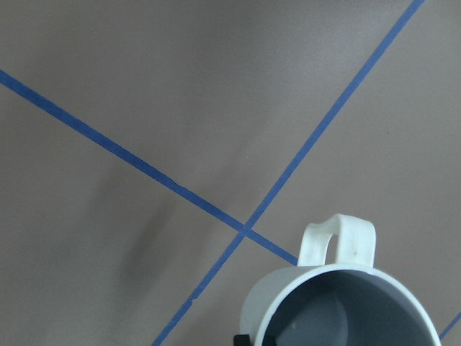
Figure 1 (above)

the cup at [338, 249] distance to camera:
17.0 centimetres
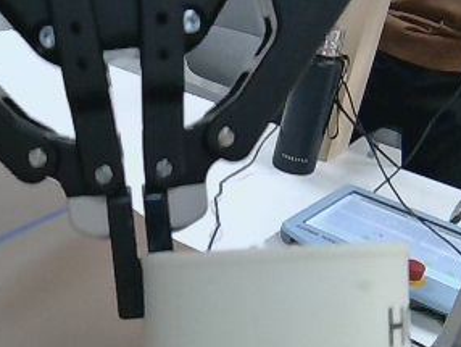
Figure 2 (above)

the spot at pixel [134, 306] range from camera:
21.1 centimetres
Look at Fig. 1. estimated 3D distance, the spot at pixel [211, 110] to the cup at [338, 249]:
20.1 centimetres
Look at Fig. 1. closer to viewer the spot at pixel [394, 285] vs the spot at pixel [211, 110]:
The spot at pixel [394, 285]
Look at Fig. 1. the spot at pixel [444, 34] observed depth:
36.4 centimetres
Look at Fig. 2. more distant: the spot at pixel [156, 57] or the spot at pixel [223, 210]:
The spot at pixel [223, 210]
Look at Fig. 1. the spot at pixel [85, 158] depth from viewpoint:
31.2 centimetres
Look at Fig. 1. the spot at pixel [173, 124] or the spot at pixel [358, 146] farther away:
The spot at pixel [358, 146]
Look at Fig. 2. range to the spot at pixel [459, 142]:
156.4 centimetres
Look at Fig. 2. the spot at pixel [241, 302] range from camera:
18.2 centimetres
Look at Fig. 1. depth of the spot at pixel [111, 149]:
31.6 centimetres
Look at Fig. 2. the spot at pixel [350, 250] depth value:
18.8 centimetres
